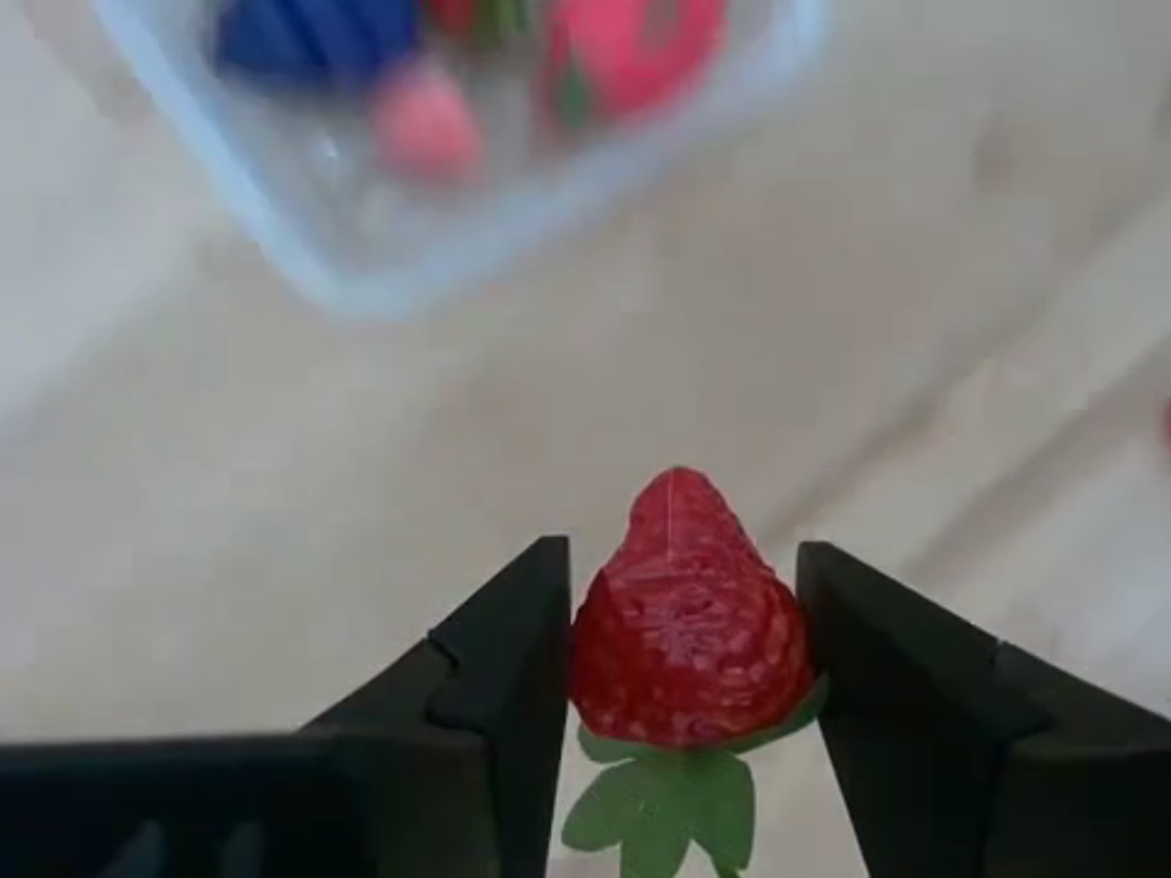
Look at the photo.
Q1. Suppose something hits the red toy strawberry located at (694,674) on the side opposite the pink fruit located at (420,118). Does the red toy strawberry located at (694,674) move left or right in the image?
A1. Left.

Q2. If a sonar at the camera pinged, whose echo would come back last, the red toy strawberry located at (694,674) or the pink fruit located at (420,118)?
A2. The pink fruit.

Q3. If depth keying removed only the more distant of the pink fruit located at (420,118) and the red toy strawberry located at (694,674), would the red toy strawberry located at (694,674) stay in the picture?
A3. Yes.

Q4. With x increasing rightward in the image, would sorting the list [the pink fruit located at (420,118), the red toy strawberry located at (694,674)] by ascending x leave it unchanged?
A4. Yes.

